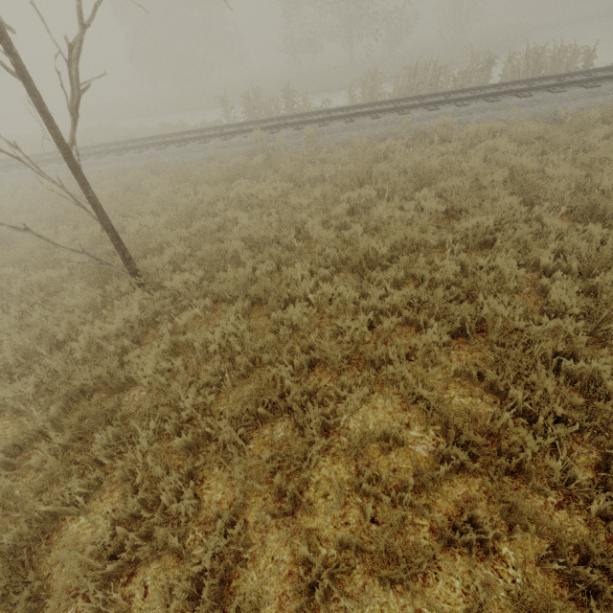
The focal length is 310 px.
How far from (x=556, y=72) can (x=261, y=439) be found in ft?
63.4

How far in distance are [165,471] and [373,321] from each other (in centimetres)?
322

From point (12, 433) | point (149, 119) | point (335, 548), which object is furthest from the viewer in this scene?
point (149, 119)

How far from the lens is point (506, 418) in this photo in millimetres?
2973

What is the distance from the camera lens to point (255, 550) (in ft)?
9.02

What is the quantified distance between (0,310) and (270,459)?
19.6ft

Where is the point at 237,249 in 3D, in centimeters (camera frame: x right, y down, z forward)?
(-143, -117, 632)

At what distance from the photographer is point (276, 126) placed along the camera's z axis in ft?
40.2

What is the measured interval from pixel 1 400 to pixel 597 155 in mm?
11217

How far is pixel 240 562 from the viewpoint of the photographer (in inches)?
102

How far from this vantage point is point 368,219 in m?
6.48

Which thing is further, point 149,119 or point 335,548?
point 149,119

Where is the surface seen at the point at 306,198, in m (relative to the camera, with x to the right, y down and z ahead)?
(-0.01, -2.71, 7.70)

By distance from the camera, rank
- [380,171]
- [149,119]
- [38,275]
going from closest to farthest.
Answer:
[38,275] < [380,171] < [149,119]

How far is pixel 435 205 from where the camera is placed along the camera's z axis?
20.1 ft

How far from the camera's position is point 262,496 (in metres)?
3.06

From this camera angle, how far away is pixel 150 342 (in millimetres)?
5027

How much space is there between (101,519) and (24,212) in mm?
11689

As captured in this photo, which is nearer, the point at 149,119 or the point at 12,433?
the point at 12,433

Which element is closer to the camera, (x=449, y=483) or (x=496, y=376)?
(x=449, y=483)

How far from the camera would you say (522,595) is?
230cm
